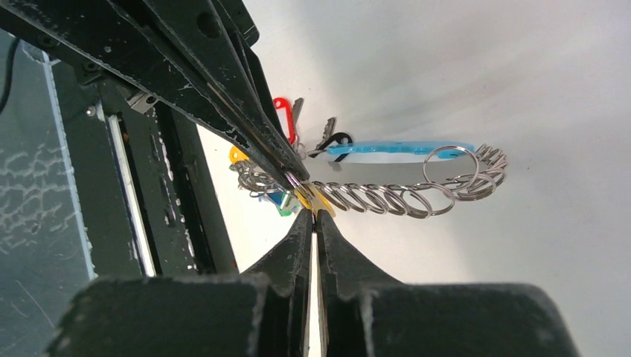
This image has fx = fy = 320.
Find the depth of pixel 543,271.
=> I'd estimate 0.238 metres.
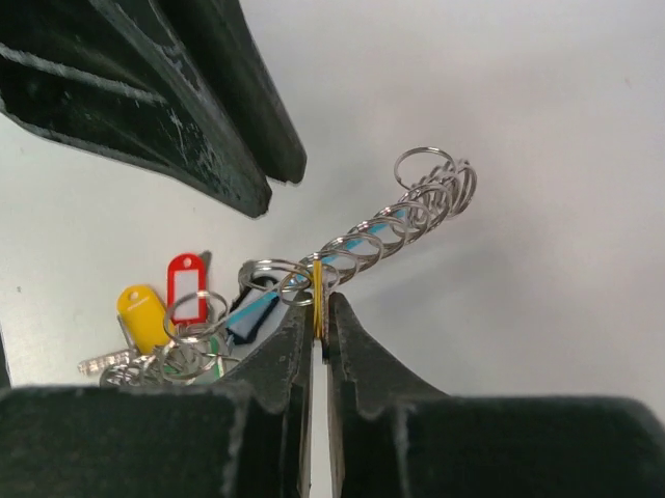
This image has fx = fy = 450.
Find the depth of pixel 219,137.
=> I'd estimate 0.111 metres.
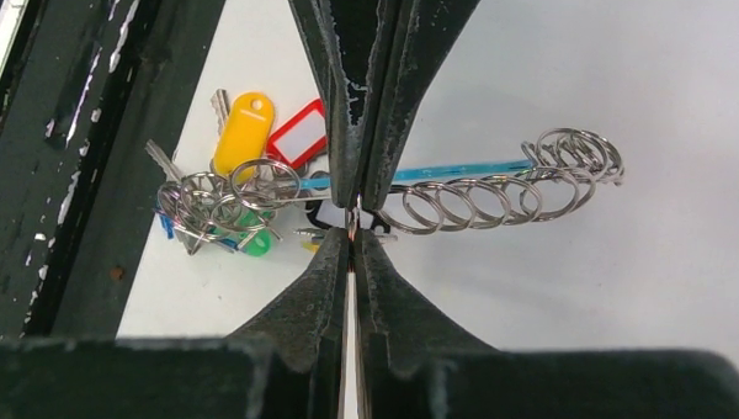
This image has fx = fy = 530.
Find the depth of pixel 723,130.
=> I'd estimate 0.345 metres.
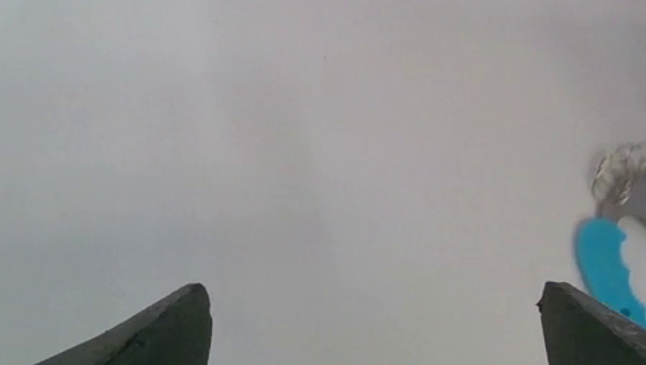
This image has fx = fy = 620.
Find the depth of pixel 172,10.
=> I'd estimate 0.373 metres.
